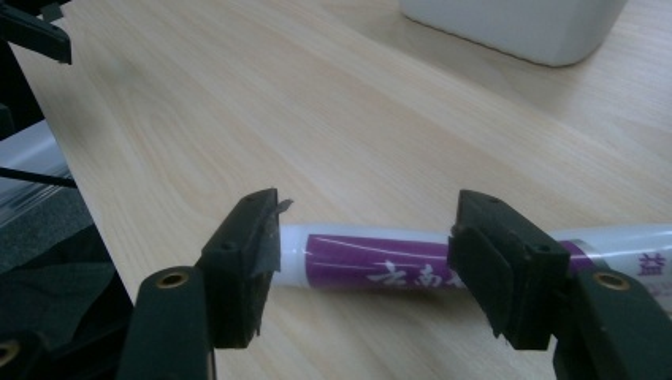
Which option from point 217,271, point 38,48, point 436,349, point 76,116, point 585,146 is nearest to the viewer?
point 217,271

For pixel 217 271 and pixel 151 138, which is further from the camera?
pixel 151 138

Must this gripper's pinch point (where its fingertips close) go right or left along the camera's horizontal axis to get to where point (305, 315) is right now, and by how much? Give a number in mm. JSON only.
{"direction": "left", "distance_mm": 23}

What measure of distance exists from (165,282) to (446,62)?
23.4cm

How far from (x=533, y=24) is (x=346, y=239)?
187mm

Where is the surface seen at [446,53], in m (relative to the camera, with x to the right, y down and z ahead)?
(0.080, -0.099, 0.247)

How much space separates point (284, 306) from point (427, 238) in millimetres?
74

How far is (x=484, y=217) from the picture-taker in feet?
0.278

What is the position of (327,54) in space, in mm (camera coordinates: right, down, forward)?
(-6, -106, 268)

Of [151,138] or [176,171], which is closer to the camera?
[176,171]

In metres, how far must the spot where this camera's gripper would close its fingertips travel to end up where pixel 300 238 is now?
0.042

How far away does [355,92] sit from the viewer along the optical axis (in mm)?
238

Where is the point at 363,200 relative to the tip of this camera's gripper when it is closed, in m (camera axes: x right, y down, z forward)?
(0.007, -0.001, 0.075)

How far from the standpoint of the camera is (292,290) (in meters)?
0.165

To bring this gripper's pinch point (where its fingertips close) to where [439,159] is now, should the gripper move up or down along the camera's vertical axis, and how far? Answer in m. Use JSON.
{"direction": "up", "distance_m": 0.024}

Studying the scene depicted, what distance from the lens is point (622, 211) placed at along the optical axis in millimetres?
162

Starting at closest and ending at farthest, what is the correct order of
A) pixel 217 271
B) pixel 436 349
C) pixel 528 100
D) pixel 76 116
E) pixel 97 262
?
pixel 217 271 < pixel 436 349 < pixel 528 100 < pixel 76 116 < pixel 97 262

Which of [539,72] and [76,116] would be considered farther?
[76,116]

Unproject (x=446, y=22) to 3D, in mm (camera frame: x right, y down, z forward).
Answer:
(81, -123, 251)

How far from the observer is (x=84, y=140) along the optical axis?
25.4cm

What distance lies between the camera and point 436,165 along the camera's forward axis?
0.634 ft

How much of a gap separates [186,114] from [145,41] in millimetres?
131

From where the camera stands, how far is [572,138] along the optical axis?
18.9cm

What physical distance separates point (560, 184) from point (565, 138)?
33 millimetres

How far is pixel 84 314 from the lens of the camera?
10.40 inches

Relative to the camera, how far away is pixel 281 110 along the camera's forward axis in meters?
0.240
